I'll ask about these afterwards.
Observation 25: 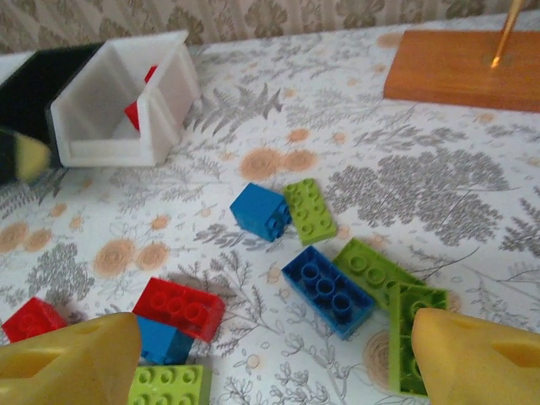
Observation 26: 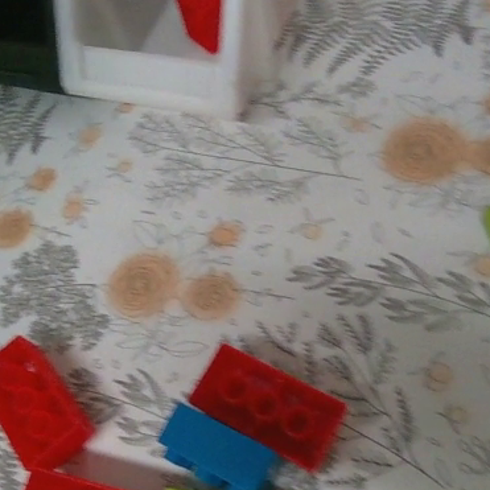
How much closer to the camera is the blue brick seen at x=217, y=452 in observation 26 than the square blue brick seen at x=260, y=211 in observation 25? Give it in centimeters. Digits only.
6.5
